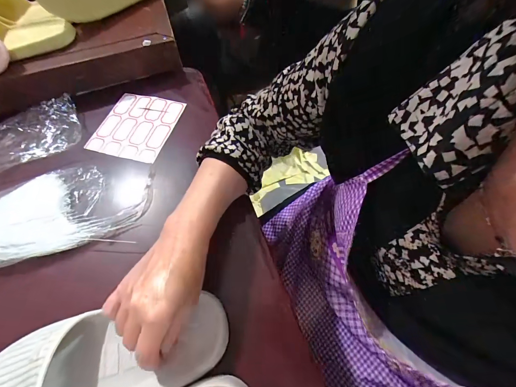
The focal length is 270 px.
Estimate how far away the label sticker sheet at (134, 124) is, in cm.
49.8
